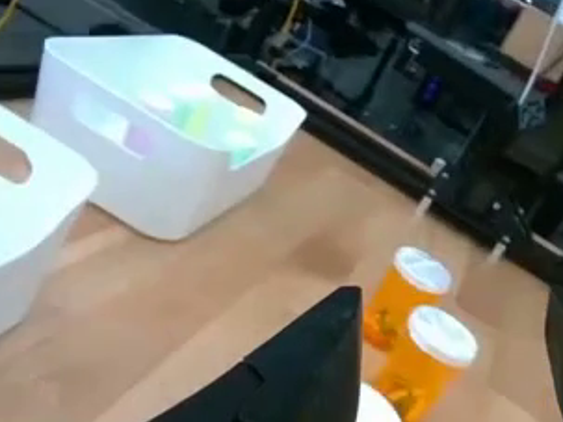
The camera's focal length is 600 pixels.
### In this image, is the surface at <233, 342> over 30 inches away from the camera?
no

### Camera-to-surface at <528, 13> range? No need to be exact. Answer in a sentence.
The distance from the camera to the surface at <528, 13> is 56 inches.

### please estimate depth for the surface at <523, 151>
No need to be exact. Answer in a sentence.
Seen from the camera, the surface at <523, 151> lies at a depth of 26 inches.

